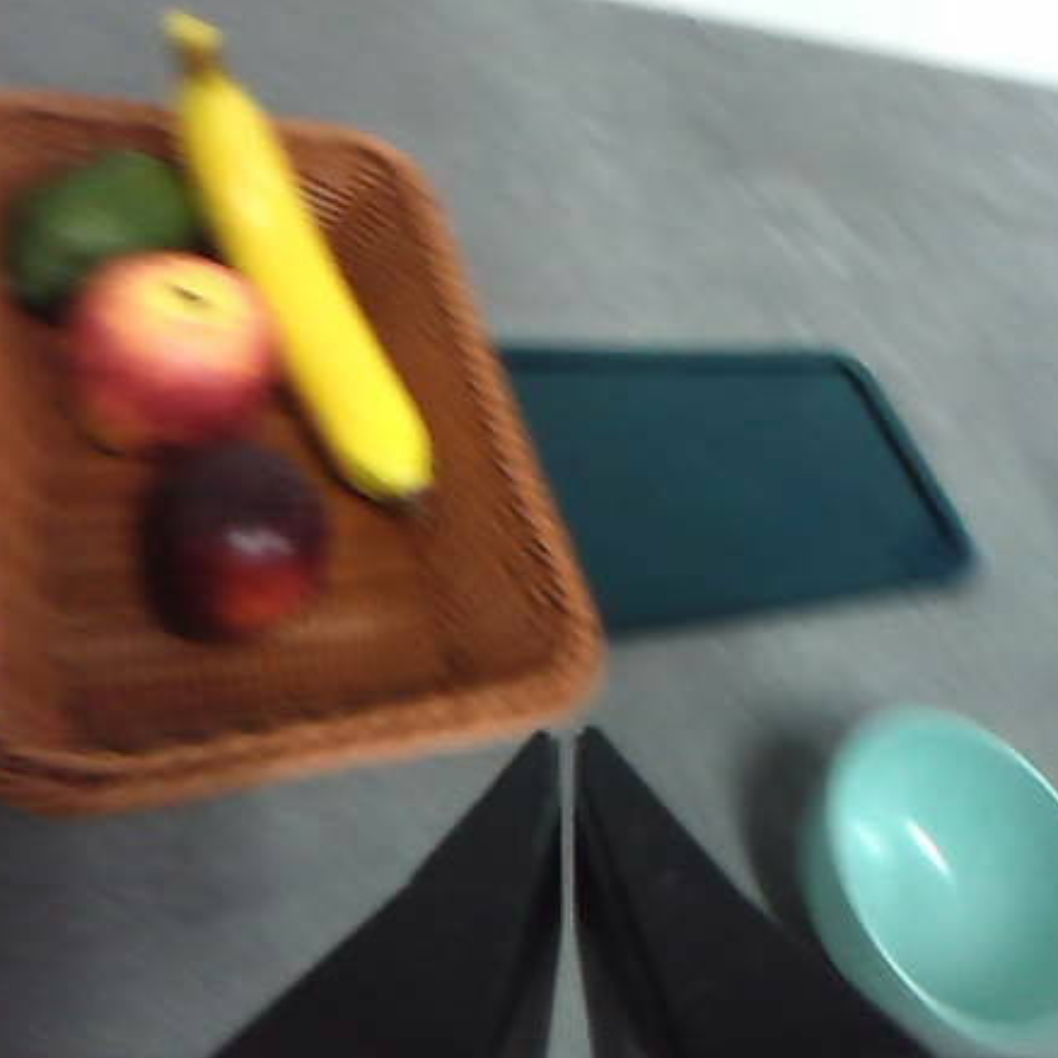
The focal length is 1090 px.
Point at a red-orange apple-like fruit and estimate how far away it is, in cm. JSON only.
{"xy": [167, 346], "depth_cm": 36.7}
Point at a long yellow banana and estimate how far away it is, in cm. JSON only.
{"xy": [298, 278], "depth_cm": 42.9}
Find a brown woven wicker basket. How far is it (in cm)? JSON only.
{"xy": [477, 643], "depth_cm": 40.2}
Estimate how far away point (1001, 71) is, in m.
1.031
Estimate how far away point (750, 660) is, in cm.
48.5
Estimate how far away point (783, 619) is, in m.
0.509
